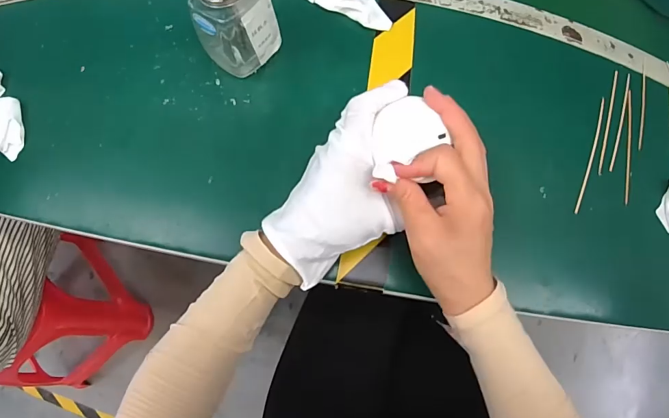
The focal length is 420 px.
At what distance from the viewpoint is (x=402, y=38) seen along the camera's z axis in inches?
15.43

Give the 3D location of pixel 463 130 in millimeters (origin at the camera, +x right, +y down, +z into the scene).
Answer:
(88, -54, 275)

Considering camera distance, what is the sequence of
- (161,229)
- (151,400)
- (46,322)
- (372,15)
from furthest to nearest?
(46,322) → (372,15) → (161,229) → (151,400)

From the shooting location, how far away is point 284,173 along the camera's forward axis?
357mm

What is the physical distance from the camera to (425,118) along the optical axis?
0.928 ft

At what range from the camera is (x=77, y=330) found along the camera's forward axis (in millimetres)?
811

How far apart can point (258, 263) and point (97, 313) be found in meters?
0.753

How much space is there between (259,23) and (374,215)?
0.614 feet

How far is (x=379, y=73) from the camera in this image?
14.96 inches

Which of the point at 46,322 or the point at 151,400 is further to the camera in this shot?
the point at 46,322

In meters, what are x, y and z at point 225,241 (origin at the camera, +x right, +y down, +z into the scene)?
(-0.089, 0.026, 0.340)

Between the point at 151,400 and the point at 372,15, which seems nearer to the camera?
the point at 151,400

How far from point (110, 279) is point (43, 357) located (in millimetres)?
426

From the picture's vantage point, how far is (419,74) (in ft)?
1.254

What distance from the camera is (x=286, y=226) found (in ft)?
0.961

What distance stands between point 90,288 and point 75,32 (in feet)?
3.078

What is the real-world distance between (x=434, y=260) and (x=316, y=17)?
0.275 meters

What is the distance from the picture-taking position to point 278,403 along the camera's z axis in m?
0.493

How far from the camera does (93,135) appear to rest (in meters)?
0.365

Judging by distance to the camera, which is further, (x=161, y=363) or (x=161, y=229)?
(x=161, y=229)

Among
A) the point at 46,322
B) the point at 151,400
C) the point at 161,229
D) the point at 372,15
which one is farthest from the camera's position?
the point at 46,322

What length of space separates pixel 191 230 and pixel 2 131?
0.879ft

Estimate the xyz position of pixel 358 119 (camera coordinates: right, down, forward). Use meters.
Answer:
(0.017, -0.061, 0.287)
